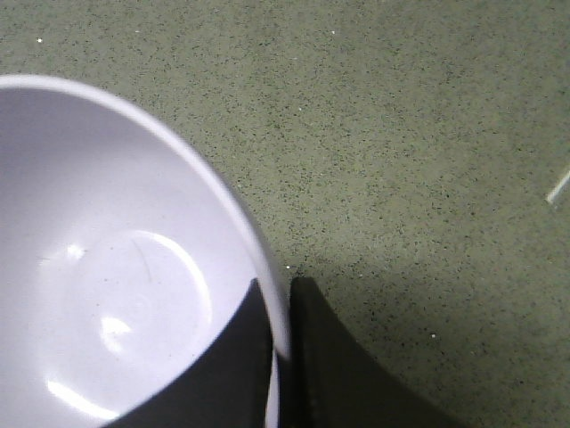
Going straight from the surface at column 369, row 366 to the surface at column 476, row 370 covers 323 millimeters.
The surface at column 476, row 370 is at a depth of 349 millimeters.
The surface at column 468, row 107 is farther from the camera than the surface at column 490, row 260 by 76 millimeters.
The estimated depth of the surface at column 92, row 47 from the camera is 557 millimeters.
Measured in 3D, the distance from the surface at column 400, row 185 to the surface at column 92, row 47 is 416 millimeters.
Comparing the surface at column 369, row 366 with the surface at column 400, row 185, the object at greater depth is the surface at column 400, row 185.
